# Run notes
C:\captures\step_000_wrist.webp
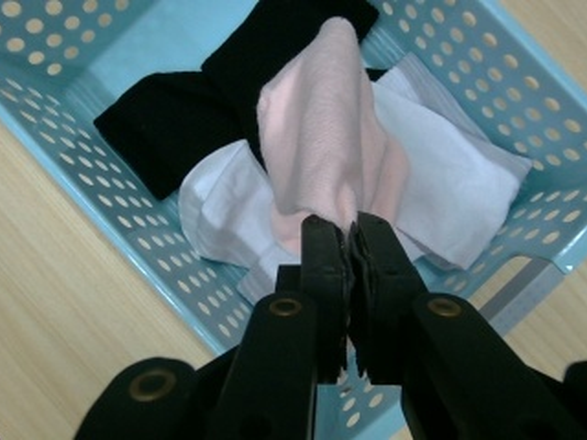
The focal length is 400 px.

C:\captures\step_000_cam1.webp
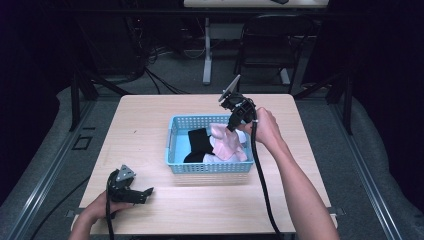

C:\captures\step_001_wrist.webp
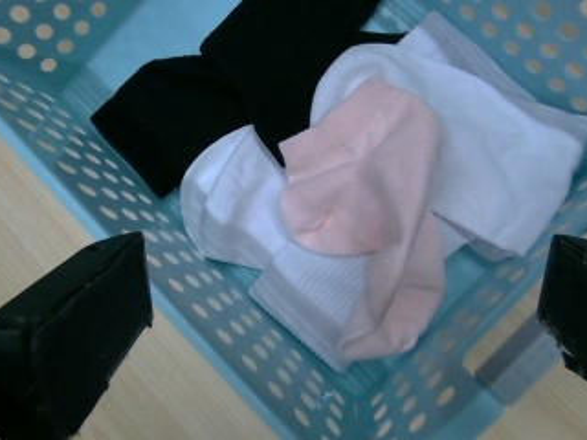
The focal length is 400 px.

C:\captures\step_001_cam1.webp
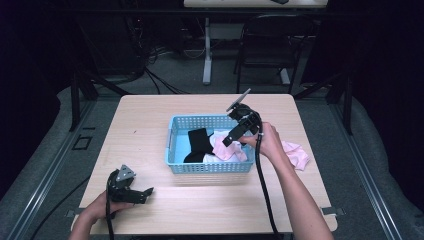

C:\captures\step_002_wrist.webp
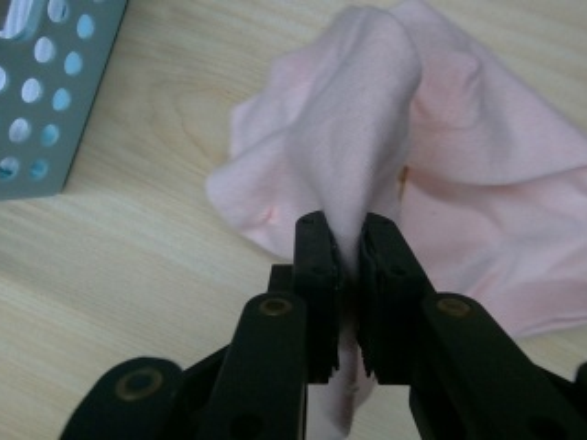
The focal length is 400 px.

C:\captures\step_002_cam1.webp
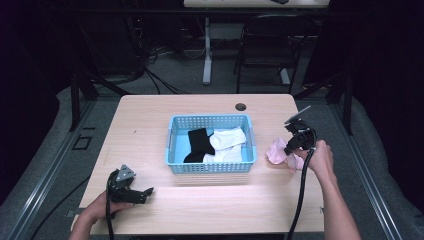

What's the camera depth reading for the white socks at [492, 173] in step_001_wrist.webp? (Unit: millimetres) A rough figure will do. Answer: 196 millimetres
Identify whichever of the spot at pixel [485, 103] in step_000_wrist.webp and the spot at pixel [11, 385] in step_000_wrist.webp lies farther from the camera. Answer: the spot at pixel [11, 385] in step_000_wrist.webp
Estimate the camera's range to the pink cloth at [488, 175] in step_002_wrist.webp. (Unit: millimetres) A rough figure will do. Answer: 146 millimetres
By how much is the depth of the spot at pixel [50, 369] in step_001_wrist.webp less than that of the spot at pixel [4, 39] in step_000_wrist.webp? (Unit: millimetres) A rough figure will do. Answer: 163 millimetres
